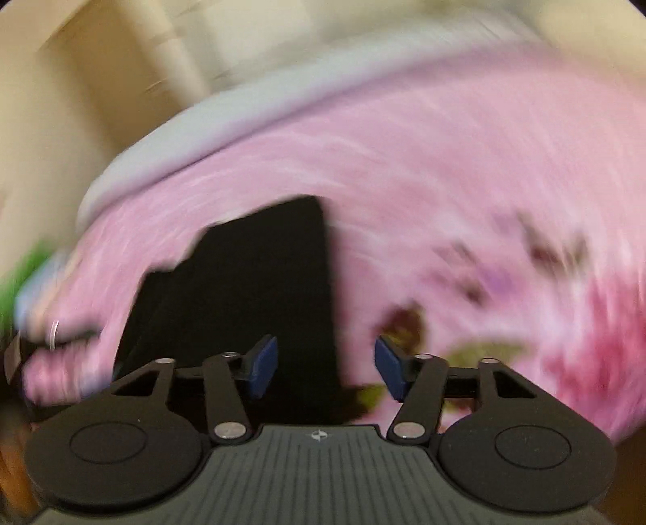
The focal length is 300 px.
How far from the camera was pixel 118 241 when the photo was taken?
65.9cm

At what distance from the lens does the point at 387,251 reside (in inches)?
10.69

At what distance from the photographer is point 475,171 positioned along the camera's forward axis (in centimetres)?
31.2

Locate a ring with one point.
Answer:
[53, 336]

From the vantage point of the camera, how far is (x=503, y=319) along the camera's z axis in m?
0.18

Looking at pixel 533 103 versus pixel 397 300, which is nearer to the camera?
pixel 397 300

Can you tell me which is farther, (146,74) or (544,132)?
(146,74)

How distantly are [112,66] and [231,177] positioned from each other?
2007 millimetres

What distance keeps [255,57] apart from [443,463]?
2.09 meters

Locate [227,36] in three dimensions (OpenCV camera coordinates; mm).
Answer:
(-597, -1518, 1386)

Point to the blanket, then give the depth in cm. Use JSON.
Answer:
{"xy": [464, 202], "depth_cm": 27.9}

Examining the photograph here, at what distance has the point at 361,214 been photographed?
0.33m

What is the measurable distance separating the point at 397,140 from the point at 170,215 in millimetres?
496

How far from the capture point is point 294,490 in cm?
4.2

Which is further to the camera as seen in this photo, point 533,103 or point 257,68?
point 257,68

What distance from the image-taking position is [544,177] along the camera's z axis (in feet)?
0.85

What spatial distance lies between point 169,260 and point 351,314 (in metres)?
0.35

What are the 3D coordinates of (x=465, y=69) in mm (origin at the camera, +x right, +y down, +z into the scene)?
(417, -603, 649)

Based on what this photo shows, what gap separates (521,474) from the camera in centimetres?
3.8
